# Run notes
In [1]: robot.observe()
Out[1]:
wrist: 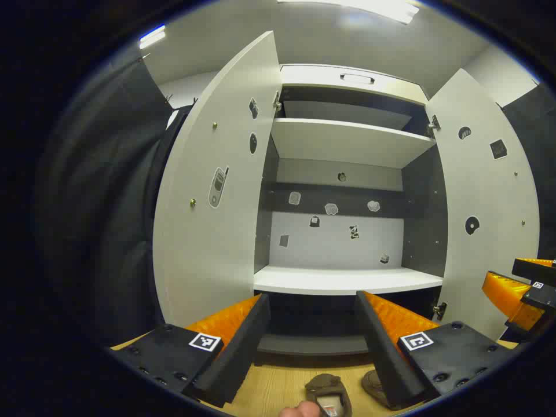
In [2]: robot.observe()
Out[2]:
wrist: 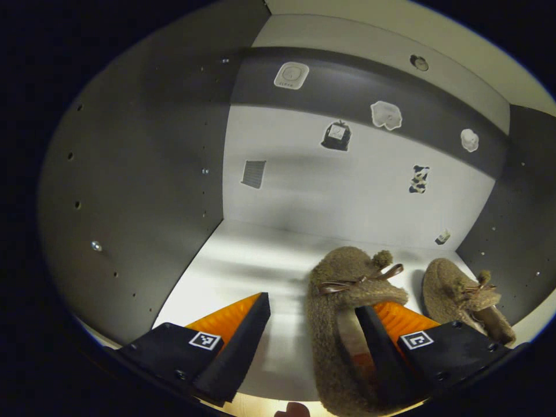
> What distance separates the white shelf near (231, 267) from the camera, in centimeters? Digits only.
21.6
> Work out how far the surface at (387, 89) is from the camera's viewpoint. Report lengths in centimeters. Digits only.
15.5
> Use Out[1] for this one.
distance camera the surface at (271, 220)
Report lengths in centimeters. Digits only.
76.4
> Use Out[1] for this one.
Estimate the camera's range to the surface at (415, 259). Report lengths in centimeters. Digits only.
54.5
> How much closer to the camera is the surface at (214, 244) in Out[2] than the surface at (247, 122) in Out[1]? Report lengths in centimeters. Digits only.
8.3
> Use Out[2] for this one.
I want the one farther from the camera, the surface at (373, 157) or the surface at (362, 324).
surface at (373, 157)
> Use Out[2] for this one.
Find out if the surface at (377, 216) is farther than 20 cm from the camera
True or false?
true
